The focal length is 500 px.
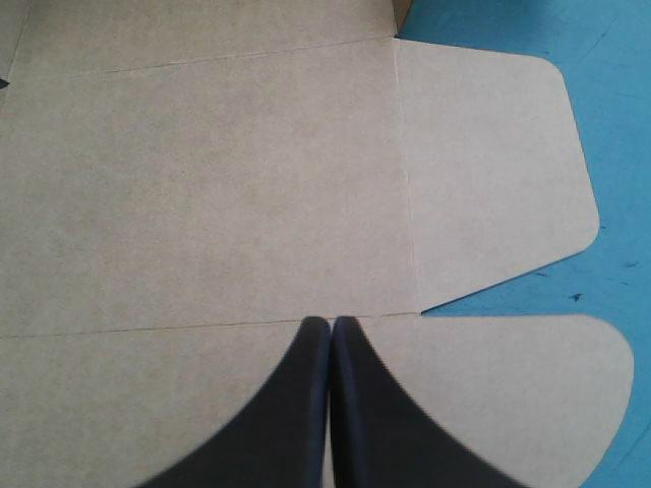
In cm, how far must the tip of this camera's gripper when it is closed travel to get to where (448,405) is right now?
14.7

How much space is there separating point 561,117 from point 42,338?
12.57 inches

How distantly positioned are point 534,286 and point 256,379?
0.151 metres

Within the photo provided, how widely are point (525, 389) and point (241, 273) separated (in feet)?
0.512

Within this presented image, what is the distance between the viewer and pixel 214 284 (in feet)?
0.918

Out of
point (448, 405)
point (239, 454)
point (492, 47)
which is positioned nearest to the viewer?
point (239, 454)

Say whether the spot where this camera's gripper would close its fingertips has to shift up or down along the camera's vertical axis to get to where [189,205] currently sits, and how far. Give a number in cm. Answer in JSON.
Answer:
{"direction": "up", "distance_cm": 4.1}

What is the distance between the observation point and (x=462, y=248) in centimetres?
27.0

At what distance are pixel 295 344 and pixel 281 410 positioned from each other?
2.4 cm

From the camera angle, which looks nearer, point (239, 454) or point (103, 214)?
point (239, 454)

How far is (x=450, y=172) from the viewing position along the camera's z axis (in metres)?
0.288

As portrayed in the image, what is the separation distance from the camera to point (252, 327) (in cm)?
26.8

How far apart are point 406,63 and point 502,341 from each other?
177mm

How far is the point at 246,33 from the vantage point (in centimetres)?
34.0

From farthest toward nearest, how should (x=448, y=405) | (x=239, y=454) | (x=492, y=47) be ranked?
(x=492, y=47) → (x=448, y=405) → (x=239, y=454)

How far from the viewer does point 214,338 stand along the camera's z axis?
26.9 cm

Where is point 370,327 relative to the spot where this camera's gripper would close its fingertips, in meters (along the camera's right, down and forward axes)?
(0.023, 0.024, 0.139)

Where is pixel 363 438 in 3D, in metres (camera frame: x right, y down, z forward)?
(0.006, 0.031, 0.071)

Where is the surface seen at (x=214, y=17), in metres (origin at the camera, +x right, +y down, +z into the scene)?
(-0.076, -0.140, 0.348)

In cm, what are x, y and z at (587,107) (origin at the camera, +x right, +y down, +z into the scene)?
(15.4, -6.6, 29.7)

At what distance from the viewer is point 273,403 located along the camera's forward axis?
0.081 meters

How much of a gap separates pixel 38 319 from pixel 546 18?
35.7 cm

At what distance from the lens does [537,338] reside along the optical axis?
251mm

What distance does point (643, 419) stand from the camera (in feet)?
0.766

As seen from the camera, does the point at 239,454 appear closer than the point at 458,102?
Yes

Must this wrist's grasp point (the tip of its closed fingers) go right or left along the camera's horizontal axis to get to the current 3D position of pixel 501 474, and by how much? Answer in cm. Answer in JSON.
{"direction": "right", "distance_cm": 2.1}

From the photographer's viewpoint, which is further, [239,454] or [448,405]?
[448,405]
